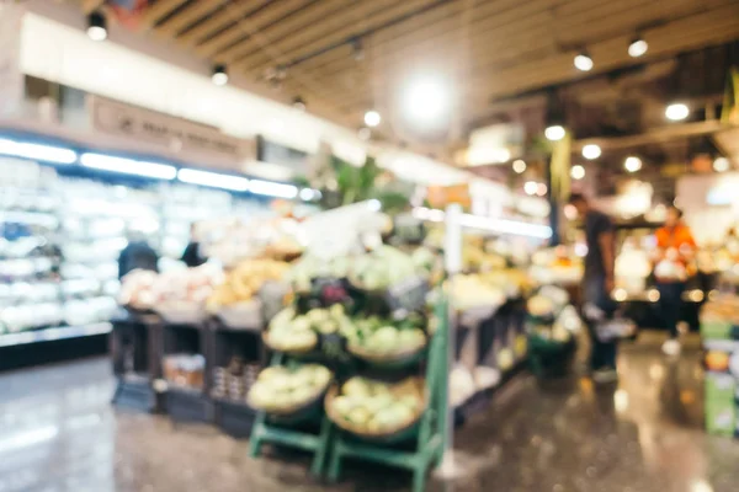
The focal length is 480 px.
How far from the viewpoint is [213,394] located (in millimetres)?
3857

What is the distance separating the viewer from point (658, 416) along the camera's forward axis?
4.16 m

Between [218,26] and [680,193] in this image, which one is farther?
[680,193]

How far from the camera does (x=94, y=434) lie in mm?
3646

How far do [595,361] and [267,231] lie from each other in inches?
162

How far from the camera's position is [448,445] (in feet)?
10.3

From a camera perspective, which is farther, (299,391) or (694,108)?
(694,108)

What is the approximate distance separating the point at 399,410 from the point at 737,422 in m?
2.85

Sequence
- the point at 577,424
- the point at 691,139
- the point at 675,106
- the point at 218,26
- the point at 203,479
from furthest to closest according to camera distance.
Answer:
the point at 691,139 → the point at 675,106 → the point at 218,26 → the point at 577,424 → the point at 203,479

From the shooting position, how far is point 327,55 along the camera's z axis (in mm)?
6043

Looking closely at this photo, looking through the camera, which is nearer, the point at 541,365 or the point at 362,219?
the point at 362,219

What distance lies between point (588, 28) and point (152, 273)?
16.9 ft

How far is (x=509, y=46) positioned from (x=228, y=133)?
4.07 metres

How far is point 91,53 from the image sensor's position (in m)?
5.71

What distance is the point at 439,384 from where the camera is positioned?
3287 mm

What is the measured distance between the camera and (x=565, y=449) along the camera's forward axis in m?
3.43

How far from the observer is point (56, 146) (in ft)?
18.2

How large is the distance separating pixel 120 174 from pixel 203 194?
4.65 feet

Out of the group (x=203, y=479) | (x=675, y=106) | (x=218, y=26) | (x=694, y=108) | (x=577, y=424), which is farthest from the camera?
(x=694, y=108)

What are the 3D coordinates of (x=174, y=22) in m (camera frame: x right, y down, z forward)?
(-2.15, -2.47, 5.34)

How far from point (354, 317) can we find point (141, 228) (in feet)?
16.6

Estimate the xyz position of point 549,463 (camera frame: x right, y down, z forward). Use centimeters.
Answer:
(119, 144, 320)

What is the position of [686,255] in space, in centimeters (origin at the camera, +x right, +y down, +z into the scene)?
(503, 15, 767)
